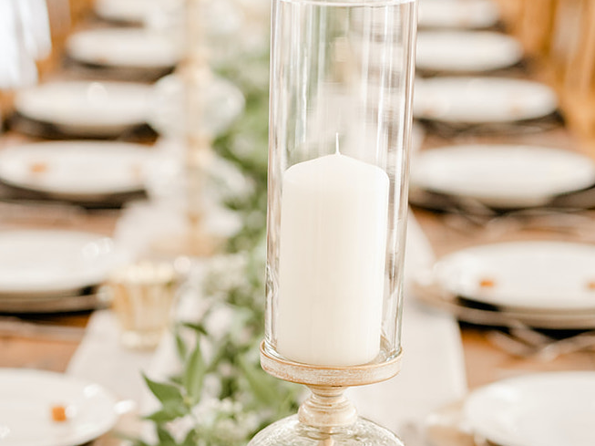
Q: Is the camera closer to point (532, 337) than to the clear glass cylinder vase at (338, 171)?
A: no
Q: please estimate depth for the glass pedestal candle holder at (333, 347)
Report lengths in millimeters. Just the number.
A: 1365
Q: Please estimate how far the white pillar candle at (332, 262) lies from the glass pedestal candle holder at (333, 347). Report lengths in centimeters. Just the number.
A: 6.0
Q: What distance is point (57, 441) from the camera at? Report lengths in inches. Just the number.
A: 75.3
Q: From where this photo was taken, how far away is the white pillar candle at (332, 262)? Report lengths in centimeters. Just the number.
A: 135.0
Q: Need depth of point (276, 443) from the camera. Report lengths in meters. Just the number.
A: 1.409
